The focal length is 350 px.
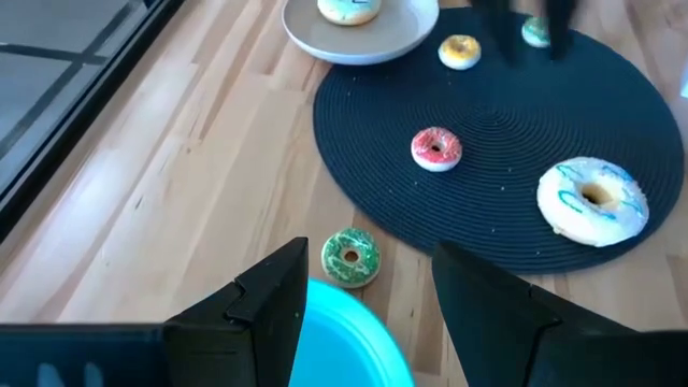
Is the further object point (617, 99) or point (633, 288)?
point (617, 99)

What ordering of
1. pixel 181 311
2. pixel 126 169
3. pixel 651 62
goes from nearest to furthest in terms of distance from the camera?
pixel 181 311 → pixel 126 169 → pixel 651 62

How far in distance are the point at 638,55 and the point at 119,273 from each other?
0.688 m

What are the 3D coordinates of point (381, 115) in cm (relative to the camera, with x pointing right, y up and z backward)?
(4.1, 9.7, -41.6)

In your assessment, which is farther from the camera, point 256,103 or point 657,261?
point 256,103

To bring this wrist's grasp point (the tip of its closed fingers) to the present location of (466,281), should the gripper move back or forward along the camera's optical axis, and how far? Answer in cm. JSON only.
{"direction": "back", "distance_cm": 2.5}

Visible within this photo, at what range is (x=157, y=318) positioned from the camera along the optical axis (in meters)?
0.301

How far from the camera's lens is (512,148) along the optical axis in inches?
15.10

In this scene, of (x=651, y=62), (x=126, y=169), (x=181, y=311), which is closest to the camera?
(x=181, y=311)

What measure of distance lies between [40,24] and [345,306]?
2942 mm

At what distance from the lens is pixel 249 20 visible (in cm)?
53.9

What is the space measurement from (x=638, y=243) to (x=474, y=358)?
1.136 feet

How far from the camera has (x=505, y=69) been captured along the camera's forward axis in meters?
0.457

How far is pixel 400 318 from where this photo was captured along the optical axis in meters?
0.298

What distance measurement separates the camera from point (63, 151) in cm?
39.3

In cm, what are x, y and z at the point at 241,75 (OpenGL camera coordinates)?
(-14.1, 16.3, -46.6)

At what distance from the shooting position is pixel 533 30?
1.612 ft

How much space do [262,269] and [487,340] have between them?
5.3cm

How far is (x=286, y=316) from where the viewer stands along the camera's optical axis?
76mm

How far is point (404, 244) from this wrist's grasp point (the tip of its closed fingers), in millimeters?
228

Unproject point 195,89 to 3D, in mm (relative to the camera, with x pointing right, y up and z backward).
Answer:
(-197, 140, -452)

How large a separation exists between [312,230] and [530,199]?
0.221 m

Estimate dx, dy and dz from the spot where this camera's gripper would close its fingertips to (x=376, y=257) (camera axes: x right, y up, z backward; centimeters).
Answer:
(1.7, -3.5, -20.2)

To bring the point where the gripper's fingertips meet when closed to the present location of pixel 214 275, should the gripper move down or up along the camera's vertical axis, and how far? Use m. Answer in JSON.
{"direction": "down", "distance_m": 0.054}

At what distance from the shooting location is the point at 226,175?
0.377 meters

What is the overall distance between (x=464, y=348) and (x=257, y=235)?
0.278 meters

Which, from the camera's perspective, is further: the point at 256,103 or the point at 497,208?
the point at 256,103
